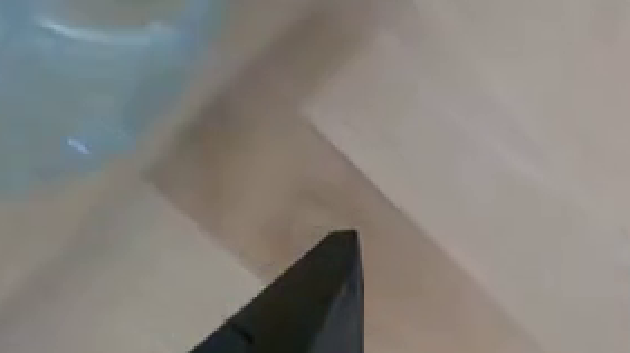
the surface at [14, 251] distance from viewpoint - 7.6 inches
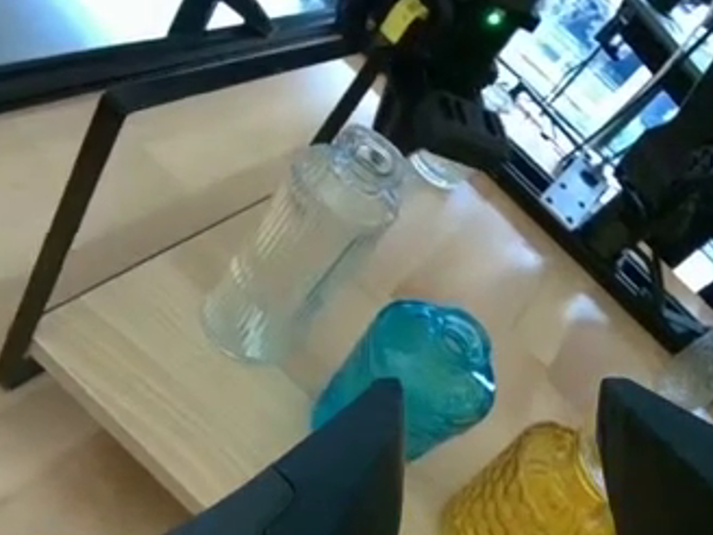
the surface at [157, 18] distance from viewpoint - 89.3 inches
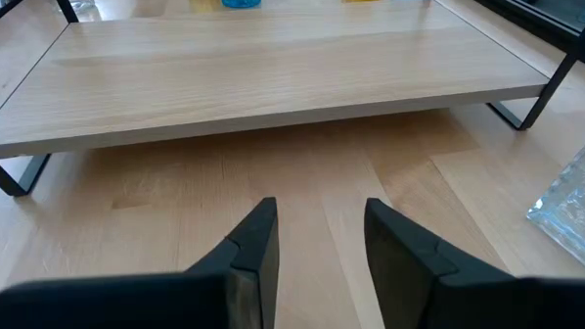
the surface at [244, 127] distance from viewpoint - 8.7 inches
